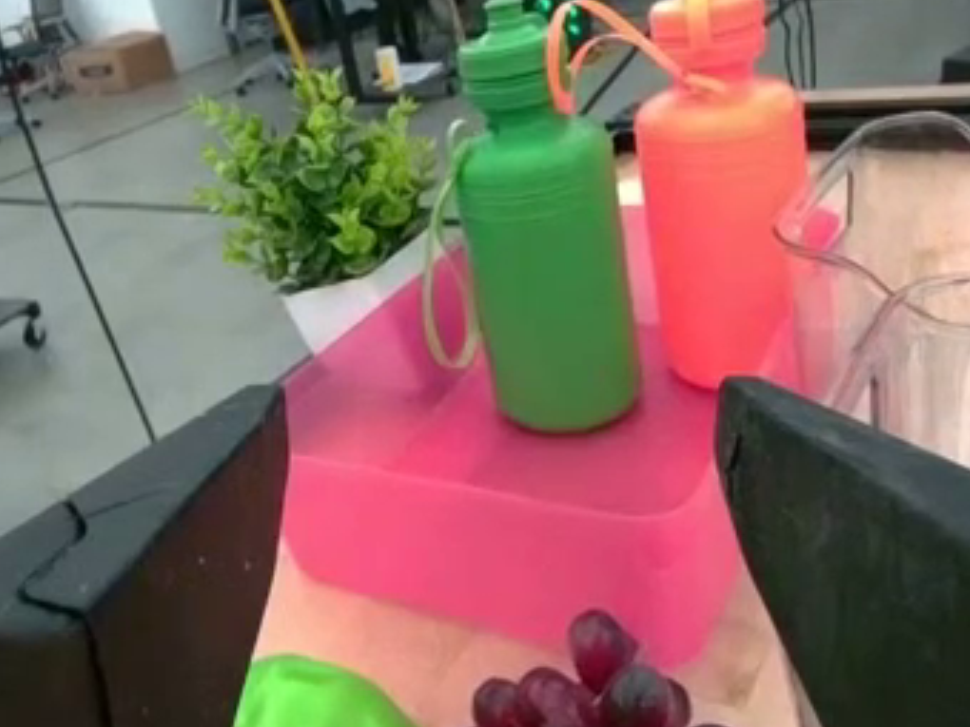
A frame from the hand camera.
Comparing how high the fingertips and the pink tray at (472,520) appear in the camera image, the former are higher.
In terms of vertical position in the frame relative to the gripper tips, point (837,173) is further up.
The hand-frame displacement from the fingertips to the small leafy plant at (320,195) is 5.6 cm left, 7.4 cm down and 33.7 cm forward.
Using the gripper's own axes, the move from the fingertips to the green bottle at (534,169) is 3.9 cm right, 4.3 cm down and 27.1 cm forward.
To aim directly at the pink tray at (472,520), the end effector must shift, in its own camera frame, down.
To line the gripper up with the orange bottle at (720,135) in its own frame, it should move 11.7 cm right and 3.1 cm down.
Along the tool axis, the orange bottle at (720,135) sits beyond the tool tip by 28.1 cm.
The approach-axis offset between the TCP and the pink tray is 15.7 cm.
